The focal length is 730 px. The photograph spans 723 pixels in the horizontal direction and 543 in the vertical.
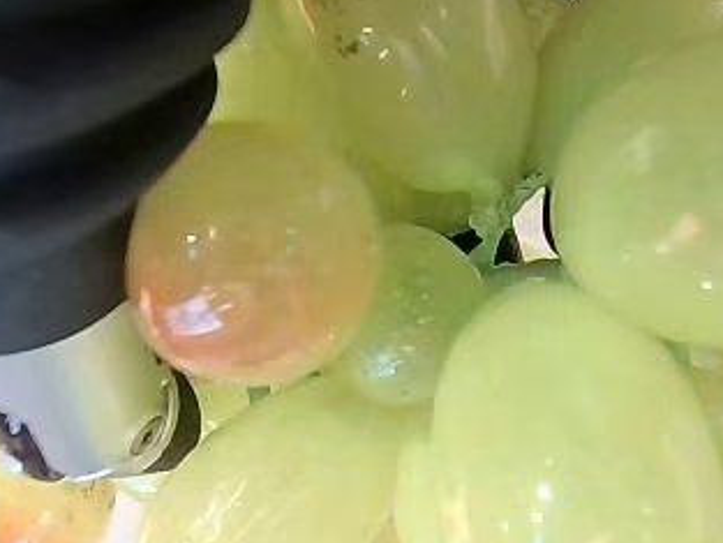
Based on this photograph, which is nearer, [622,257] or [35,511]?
[622,257]

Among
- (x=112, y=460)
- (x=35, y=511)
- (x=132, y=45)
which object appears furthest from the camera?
(x=35, y=511)

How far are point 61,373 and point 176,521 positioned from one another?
0.026m

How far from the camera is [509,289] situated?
0.255 ft

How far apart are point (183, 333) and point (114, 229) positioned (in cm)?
1.1

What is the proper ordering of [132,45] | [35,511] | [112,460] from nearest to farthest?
[132,45] < [112,460] < [35,511]

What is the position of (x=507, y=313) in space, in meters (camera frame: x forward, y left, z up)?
(0.074, -0.015, -0.004)

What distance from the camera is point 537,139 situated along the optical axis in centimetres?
8.0

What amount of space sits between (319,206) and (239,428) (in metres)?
0.031

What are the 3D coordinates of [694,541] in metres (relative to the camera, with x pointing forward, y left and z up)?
(0.063, -0.029, -0.024)

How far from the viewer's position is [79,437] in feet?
0.242

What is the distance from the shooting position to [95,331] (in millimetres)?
69

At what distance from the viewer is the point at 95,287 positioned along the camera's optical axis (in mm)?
65

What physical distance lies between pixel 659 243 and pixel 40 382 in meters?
0.056

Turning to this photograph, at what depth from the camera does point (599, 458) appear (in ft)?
0.206

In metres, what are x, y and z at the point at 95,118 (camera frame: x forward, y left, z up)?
(0.054, 0.019, 0.011)

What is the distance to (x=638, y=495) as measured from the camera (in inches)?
2.44

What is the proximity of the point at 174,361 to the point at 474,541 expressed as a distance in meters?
0.033

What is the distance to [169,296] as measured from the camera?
0.065 metres

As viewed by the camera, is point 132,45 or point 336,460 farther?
point 336,460

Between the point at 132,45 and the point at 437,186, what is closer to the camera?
the point at 132,45

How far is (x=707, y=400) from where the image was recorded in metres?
0.075
